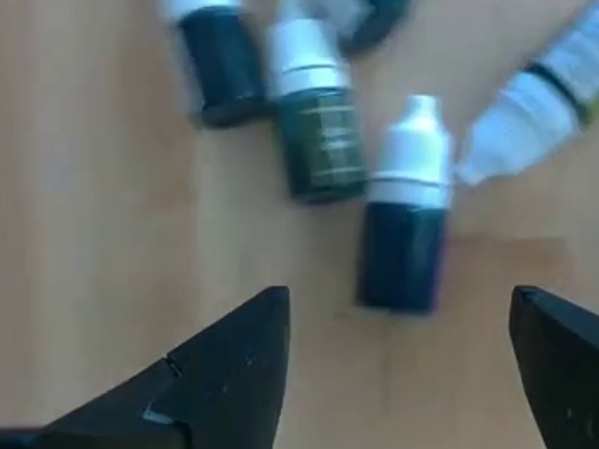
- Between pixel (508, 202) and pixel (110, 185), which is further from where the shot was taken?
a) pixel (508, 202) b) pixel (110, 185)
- b
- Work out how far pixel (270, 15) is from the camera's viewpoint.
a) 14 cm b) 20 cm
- a
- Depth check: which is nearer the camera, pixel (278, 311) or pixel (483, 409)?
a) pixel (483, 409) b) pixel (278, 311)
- b
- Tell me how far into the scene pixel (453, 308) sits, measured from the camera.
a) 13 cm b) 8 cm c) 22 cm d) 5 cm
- a
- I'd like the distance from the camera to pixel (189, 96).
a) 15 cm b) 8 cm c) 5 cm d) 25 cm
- a
